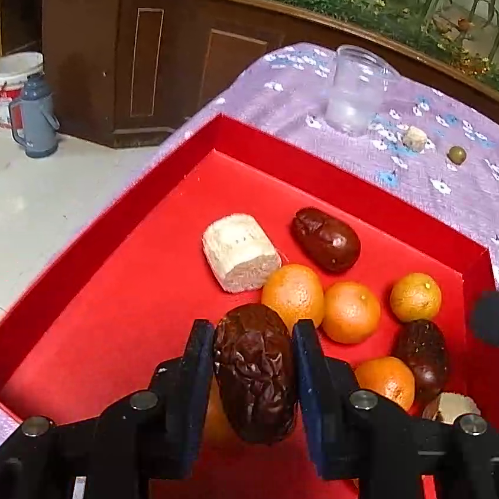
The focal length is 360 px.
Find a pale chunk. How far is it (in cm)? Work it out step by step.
Pixel: (240, 252)
Opposite edges: (211, 270), (267, 236)
Size in pixels = sqrt((267 - 211)**2 + (270 - 236)**2) = 66 px
Actual size ~ 3.3 cm
Distance from the camera = focal length * actual size / size in pixels = 360 * 3.3 / 66 = 18.0 cm
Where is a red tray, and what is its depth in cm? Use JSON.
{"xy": [90, 287], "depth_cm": 16.9}
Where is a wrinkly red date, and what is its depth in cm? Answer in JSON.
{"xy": [255, 372], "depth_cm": 10.1}
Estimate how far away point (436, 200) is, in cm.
33.7
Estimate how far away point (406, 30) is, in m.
1.113
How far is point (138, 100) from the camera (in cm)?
142.5
